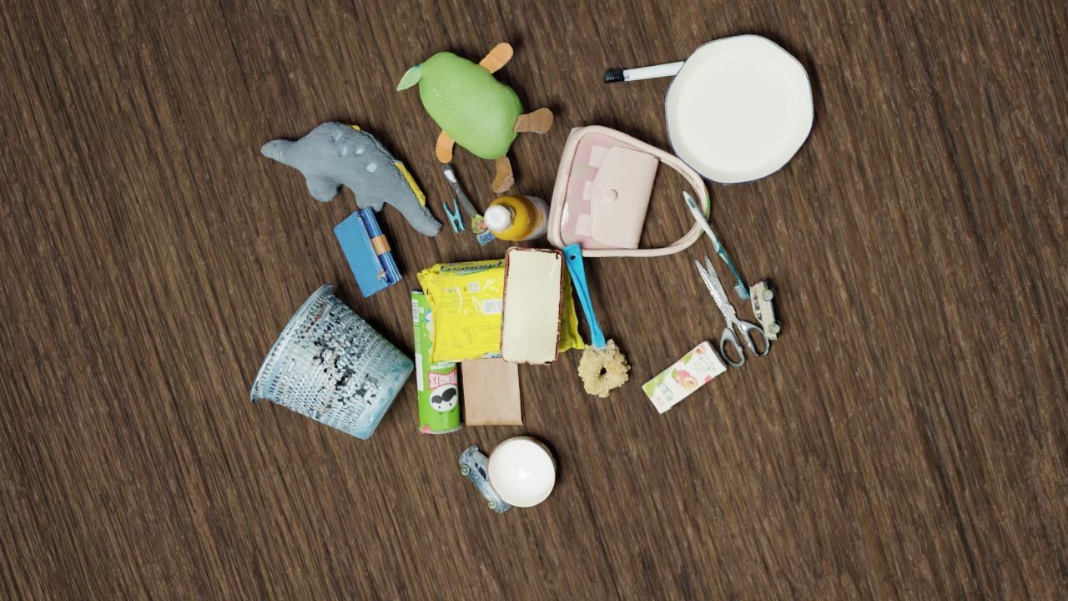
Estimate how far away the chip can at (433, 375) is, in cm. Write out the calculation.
Edges: (420, 290), (429, 433)
Real size parallel to the image plane ≈ 23.7 cm
Apparent size = sqrt((429 - 420)^2 + (433 - 290)^2) = 143 px
Focal length ≈ 770 px
Distance = focal length * real size / apparent size = 770 * 23.7 / 143 = 127.6 cm
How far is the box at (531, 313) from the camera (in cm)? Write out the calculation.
Edges: (534, 248), (528, 363)
Real size parallel to the image plane ≈ 16.9 cm
Apparent size = sqrt((534 - 528)^2 + (363 - 248)^2) = 115 px
Distance = focal length * real size / apparent size = 770 * 16.9 / 115 = 113.2 cm
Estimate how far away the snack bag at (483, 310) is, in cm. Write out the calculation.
Edges: (433, 315), (575, 301)
Real size parallel to the image plane ≈ 22.2 cm
Apparent size = sqrt((575 - 433)^2 + (315 - 301)^2) = 143 px
Distance = focal length * real size / apparent size = 770 * 22.2 / 143 = 119.5 cm
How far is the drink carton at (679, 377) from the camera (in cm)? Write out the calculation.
Edges: (650, 400), (718, 353)
Real size parallel to the image plane ≈ 12.6 cm
Apparent size = sqrt((718 - 650)^2 + (400 - 353)^2) = 83 px
Distance = focal length * real size / apparent size = 770 * 12.6 / 83 = 116.9 cm
